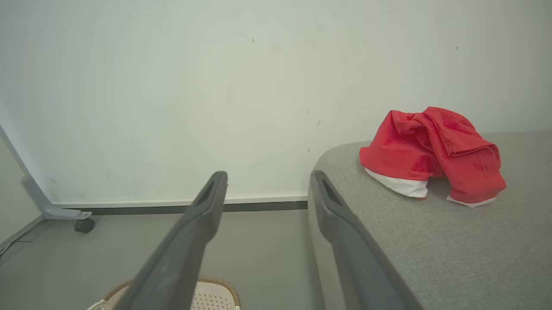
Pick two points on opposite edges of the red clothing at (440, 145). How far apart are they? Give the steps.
Real size: about 10.4 cm
Edge pixels: (430, 176), (452, 112)
Apparent size = sqrt((452 - 430)^2 + (176 - 112)^2) = 68 px
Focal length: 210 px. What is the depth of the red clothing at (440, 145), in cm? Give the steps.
Depth = focal length * real size / apparent size = 210 * 10.4 / 68 = 32.1 cm
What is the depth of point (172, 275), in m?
0.06
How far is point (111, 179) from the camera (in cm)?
78.8
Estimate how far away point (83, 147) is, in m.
0.73
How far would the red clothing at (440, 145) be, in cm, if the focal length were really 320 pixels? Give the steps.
Depth = focal length * real size / apparent size = 320 * 10.4 / 68 = 48.9 cm
